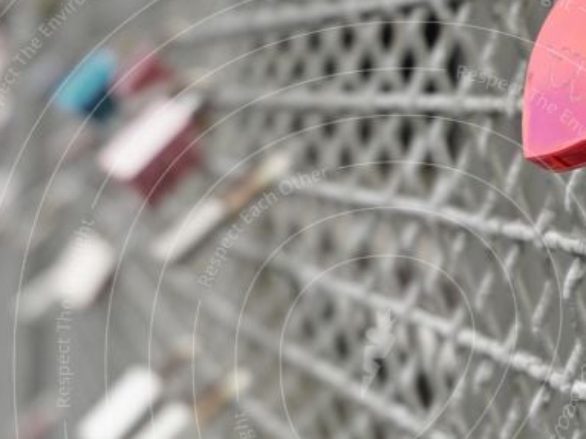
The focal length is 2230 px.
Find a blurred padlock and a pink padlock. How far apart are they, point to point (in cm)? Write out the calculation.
Blurred padlock: at (172, 427), depth ≈ 90.5 cm
Pink padlock: at (155, 147), depth ≈ 85.4 cm
Offset across the image ≈ 10.8 cm
Depth offset = 90.5 − 85.4 = 5.1 cm
Straight-line distance = √(offset across the image² + depth offset²) = √(10.8² + 5.1²) = 11.9 cm
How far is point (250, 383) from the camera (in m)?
0.871
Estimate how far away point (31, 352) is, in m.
1.013
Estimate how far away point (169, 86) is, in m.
0.891
